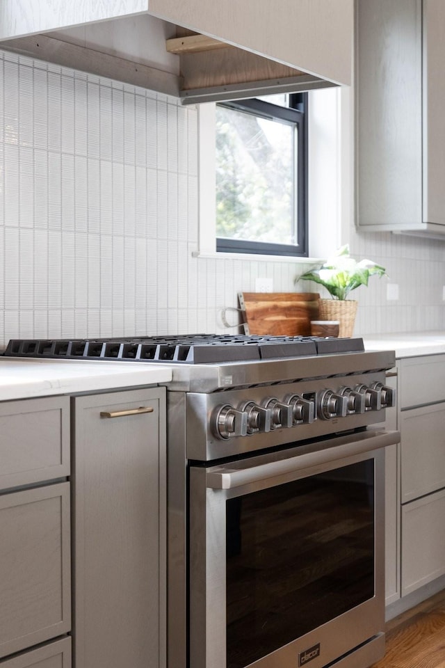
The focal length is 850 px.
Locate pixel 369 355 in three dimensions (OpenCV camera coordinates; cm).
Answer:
(41, 6, 234)

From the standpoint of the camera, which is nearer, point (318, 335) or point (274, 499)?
point (274, 499)

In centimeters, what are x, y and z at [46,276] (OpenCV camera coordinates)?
(-48, -16, 232)

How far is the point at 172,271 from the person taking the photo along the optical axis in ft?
9.02

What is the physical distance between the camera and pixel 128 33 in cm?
247

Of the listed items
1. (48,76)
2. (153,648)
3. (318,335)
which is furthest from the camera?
(318,335)

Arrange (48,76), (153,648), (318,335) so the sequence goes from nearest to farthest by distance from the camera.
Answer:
(153,648), (48,76), (318,335)

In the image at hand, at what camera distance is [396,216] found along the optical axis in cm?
359

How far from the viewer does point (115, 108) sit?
253 centimetres

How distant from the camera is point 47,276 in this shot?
7.62ft

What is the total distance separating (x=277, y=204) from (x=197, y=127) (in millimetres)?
726

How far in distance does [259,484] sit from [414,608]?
4.67 ft

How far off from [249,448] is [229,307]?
1.11 m

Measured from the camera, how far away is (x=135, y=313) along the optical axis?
2.61 meters

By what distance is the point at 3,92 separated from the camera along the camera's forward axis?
2.20 meters

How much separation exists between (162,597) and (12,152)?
1.19 metres

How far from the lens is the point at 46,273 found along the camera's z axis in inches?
91.3

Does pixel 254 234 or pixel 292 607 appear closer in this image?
pixel 292 607

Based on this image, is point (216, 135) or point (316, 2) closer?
point (316, 2)

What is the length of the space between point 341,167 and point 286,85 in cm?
97

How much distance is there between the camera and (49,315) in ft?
7.65

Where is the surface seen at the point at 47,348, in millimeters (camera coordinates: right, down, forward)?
(-435, 37, 2111)

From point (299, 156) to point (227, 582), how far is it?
2134mm
